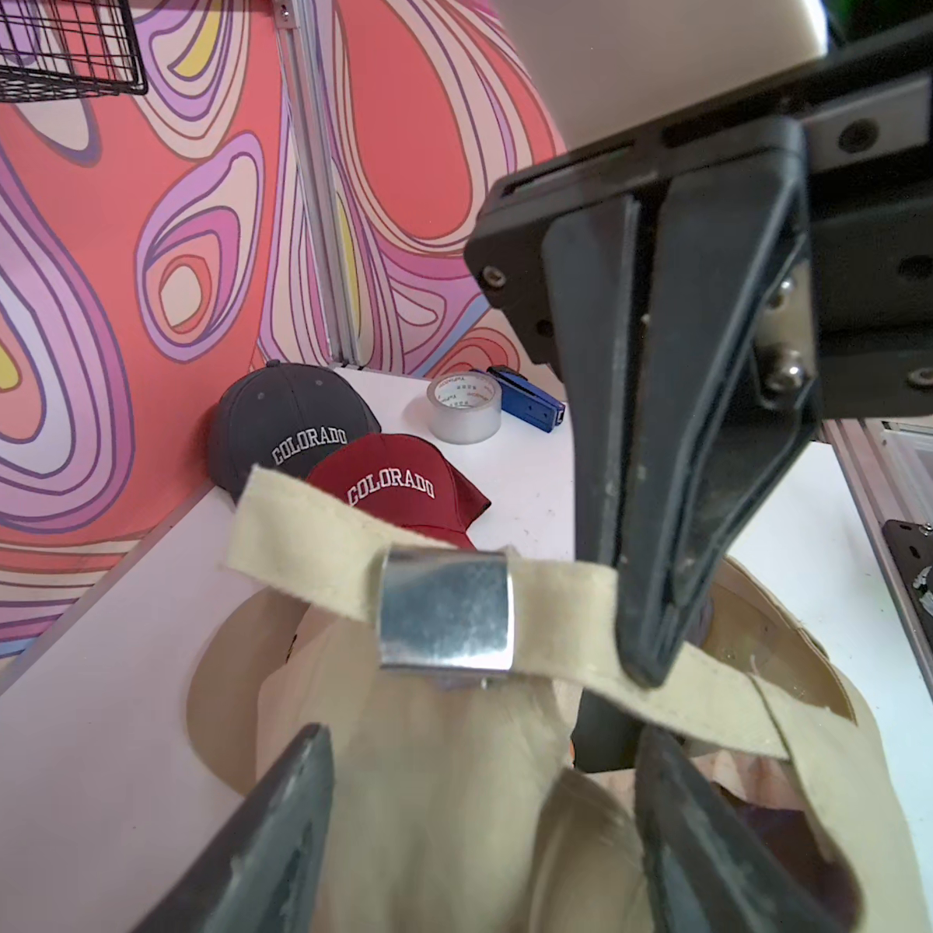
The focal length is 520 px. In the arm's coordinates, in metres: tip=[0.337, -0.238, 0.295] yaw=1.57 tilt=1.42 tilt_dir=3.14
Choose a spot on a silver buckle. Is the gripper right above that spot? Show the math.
Silver buckle: pixel (446, 610)
Going straight down, the gripper lands at: (478, 754)
Gap right in the image ≈ -0.005 m
Gap up in the image ≈ 0.008 m
Image right, in the arm's axes = (cos(yaw), sin(yaw)) = (cos(1.57), sin(1.57)) = (0.001, 1.000)
Image up, in the arm's axes = (-sin(yaw), cos(yaw)) = (-1.000, 0.001)
Move = gap right × image right + gap up × image up = -0.005 × (0.001, 1.000) + 0.008 × (-1.000, 0.001) = (-0.008, -0.005) m
Goal = tip + move = (0.337, -0.238) + (-0.008, -0.005) = (0.329, -0.243) m
Length of the move = √((-0.008)² + (-0.005)²) = 0.009 m
Lined up (within 0.02 m)? 0.009 < 0.02, so yes
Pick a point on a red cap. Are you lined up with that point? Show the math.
Red cap: pixel (389, 474)
Going straight down, the gripper lands at: (478, 754)
Gap right in the image ≈ -0.079 m
Gap up in the image ≈ 0.325 m
Image right, in the arm's axes = (cos(yaw), sin(yaw)) = (cos(1.57), sin(1.57)) = (0.001, 1.000)
Image up, in the arm's axes = (-sin(yaw), cos(yaw)) = (-1.000, 0.001)
Move = gap right × image right + gap up × image up = -0.079 × (0.001, 1.000) + 0.325 × (-1.000, 0.001) = (-0.325, -0.079) m
Goal = tip + move = (0.337, -0.238) + (-0.325, -0.079) = (0.012, -0.317) m
Length of the move = √((-0.325)² + (-0.079)²) = 0.334 m
Lined up (within 0.02 m)? 0.334 ≥ 0.02, so no
